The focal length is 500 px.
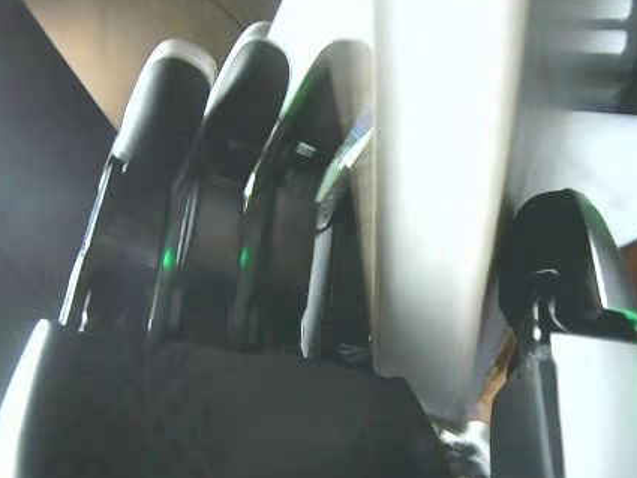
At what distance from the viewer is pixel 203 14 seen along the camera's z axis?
0.848 m

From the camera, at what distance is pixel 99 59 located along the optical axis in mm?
953

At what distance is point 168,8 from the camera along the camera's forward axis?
862mm

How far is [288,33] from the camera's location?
24.71 inches

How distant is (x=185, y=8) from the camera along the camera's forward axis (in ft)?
2.801
